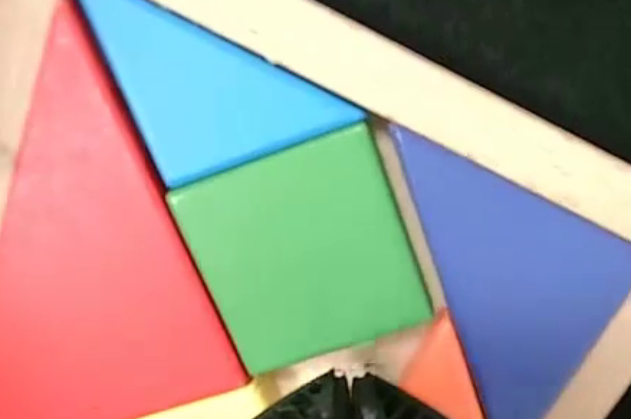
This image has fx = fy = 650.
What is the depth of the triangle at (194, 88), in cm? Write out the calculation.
Physical span ≈ 2.2 cm
Edges: (156, 165), (220, 39)
Span in pixels = √((220 − 156)² + (165 − 39)²) = 141 px
Depth = focal length × physical span / span in pixels = 650 × 2.2 / 141 = 10.1 cm
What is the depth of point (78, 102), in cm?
10.3
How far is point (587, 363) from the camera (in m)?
0.117
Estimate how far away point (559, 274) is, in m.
0.111
